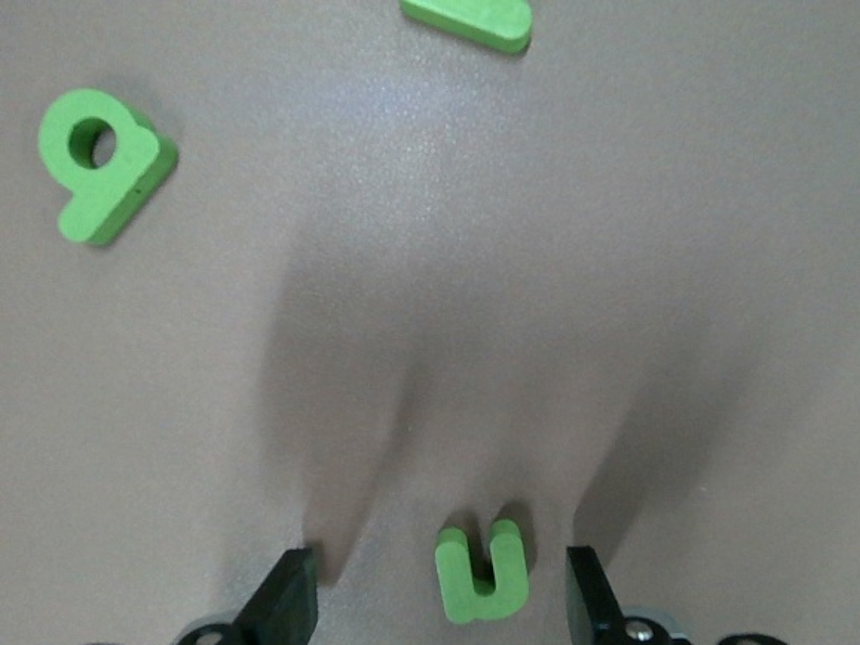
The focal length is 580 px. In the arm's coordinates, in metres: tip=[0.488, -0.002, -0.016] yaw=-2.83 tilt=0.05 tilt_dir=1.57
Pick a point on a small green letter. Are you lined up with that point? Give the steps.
Small green letter: pixel (113, 189)
Where the gripper would land: (440, 568)
Error right in the image: about -0.072 m
Error up in the image: about 0.104 m
Image right, in the arm's axes = (cos(yaw), sin(yaw)) = (cos(-2.83), sin(-2.83)) = (-0.952, -0.307)
Image up, in the arm's axes = (-sin(yaw), cos(yaw)) = (0.307, -0.952)
Move = error right * image right + error up * image up = -0.072 * (-0.952, -0.307) + 0.104 * (0.307, -0.952) = (0.100, -0.077) m
Goal = tip + move = (0.488, -0.002) + (0.100, -0.077) = (0.588, -0.079) m
Length of the move = sqrt(0.100^2 + (-0.077)^2) = 0.126 m
Lined up (within 0.02 m)? 0.126 >= 0.02, so no
